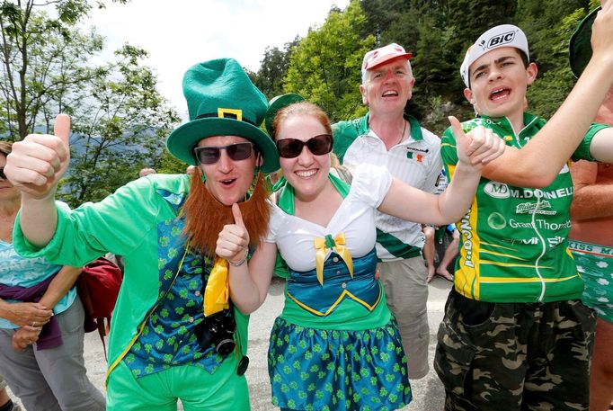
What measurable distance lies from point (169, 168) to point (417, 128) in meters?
10.4

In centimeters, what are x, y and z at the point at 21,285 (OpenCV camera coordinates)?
(-187, 52, 218)

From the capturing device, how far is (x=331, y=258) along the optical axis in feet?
5.08

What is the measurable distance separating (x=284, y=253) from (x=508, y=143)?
3.80ft

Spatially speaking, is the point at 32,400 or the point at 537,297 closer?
the point at 537,297

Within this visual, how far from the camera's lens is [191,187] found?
5.21 ft

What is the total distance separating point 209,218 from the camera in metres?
1.51

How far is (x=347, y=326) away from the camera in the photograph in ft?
5.00

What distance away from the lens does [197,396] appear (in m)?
1.53

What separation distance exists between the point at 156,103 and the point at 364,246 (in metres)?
11.8

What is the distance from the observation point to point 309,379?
1487 mm

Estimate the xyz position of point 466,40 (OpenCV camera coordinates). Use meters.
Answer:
(14.47, -14.83, 29.97)

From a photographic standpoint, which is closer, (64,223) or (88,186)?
(64,223)

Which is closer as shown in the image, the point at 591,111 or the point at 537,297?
the point at 591,111

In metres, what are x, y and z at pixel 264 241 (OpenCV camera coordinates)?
(-0.21, 0.18, 1.63)

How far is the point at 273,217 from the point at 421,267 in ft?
5.04

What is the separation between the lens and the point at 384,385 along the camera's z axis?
1469 mm

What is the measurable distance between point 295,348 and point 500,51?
5.59 feet

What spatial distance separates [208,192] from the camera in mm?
1561

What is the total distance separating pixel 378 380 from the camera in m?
1.48

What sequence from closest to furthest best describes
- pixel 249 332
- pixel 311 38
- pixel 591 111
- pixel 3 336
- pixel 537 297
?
pixel 591 111
pixel 537 297
pixel 3 336
pixel 249 332
pixel 311 38

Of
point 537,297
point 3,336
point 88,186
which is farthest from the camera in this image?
point 88,186

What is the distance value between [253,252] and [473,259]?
3.47 feet
